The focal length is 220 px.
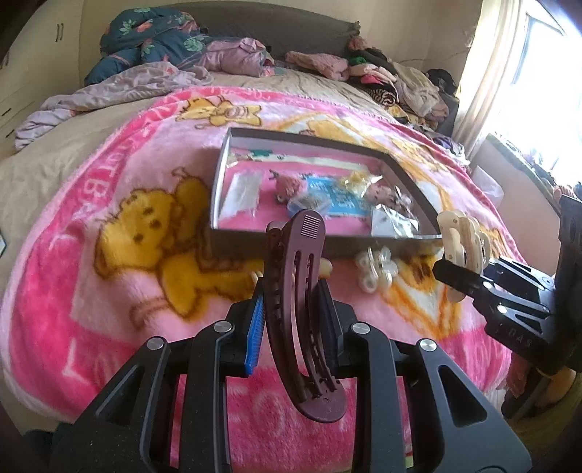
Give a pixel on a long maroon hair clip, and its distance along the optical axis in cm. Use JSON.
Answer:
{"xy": [302, 291], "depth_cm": 10.5}

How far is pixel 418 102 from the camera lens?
133.7 centimetres

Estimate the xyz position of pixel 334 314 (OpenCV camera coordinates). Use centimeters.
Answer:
(1.8, 3.4, 8.7)

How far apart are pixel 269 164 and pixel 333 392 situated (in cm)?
31.0

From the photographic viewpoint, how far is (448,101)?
4.432 feet

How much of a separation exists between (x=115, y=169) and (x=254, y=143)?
0.23m

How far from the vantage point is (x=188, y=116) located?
42.4 centimetres

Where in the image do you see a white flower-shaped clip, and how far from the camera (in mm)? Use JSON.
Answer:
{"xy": [375, 271], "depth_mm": 199}

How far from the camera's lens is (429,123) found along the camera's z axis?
1464mm

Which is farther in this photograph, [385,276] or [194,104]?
[194,104]

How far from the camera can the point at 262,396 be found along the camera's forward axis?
0.451 ft

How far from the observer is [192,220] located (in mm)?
226

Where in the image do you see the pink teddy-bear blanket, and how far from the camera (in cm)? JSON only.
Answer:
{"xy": [127, 255], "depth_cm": 16.8}

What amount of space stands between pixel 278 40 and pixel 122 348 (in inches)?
83.59

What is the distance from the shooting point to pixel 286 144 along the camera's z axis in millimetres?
360

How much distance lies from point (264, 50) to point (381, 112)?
71.1cm

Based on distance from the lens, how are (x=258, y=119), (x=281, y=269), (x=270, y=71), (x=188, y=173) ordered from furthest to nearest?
(x=270, y=71) → (x=258, y=119) → (x=188, y=173) → (x=281, y=269)

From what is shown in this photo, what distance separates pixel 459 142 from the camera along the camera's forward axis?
1364 mm

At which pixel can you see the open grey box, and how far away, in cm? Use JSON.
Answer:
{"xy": [398, 173], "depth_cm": 36.9}

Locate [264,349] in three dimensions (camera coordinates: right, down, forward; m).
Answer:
(-0.021, 0.096, 0.164)

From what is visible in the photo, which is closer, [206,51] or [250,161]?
[250,161]
